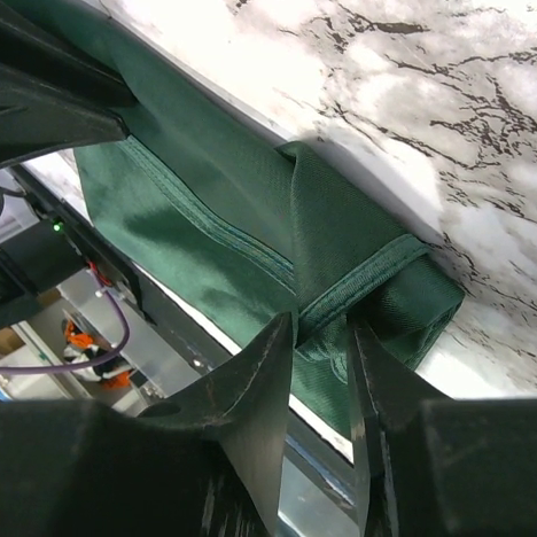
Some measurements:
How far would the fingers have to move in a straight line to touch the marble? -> roughly 8.6 cm
